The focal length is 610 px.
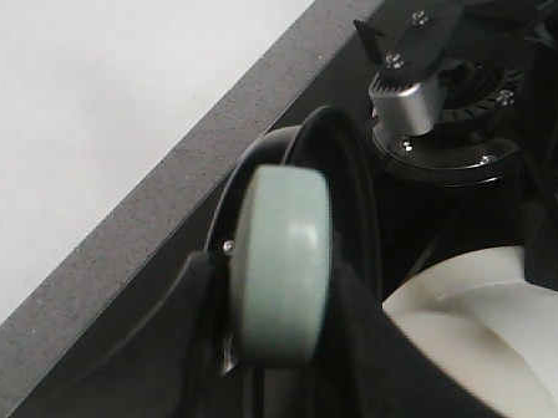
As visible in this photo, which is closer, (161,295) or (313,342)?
(313,342)

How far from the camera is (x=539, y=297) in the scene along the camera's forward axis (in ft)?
1.135

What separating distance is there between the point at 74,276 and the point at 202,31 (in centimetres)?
27.8

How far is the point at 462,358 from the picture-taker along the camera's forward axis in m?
0.317

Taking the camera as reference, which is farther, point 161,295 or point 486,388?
point 161,295

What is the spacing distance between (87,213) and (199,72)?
18.6 centimetres

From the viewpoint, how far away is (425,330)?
1.085ft

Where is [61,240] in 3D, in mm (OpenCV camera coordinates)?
(-213, 31, 604)

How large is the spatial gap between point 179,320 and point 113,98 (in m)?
0.527

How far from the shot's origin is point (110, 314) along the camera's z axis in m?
0.543

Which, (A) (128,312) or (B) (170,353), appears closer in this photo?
(B) (170,353)

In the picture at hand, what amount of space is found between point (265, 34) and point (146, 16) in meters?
0.157

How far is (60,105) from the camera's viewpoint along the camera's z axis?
55.1 centimetres

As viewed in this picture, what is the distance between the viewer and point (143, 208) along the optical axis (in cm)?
61.8

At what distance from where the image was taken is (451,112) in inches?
18.07

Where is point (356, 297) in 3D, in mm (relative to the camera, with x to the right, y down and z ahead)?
(13, 15, 103)

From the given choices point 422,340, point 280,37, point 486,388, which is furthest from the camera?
point 280,37

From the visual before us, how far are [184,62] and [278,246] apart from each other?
554 mm

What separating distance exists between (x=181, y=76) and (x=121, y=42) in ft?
0.256

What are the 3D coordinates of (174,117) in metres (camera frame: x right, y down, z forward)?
(-0.111, -0.097, 0.642)

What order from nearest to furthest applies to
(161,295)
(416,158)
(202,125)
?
(416,158) < (161,295) < (202,125)

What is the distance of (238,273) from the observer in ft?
0.349

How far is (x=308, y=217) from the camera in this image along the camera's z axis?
109 millimetres
